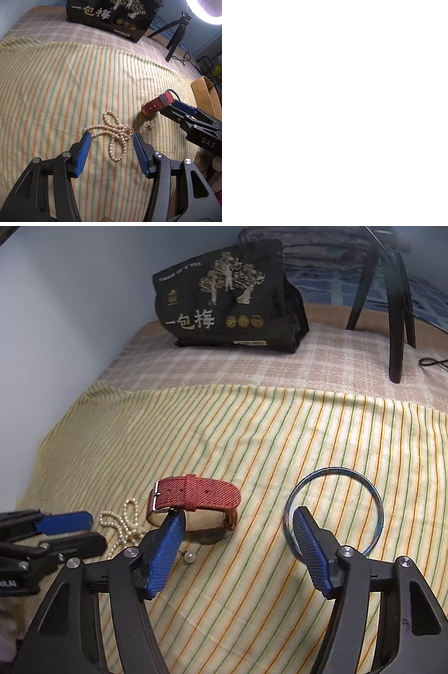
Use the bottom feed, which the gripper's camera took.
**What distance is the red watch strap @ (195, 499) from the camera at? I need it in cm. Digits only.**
10.4

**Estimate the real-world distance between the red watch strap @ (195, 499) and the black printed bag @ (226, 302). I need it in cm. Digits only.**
24.4

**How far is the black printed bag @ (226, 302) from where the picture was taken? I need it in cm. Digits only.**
22.3

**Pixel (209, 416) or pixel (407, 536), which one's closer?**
pixel (407, 536)

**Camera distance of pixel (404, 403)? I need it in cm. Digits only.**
13.6

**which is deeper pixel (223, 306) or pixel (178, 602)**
pixel (223, 306)

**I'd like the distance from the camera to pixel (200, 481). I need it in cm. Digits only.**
11.2

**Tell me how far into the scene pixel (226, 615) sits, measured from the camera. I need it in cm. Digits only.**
10.6

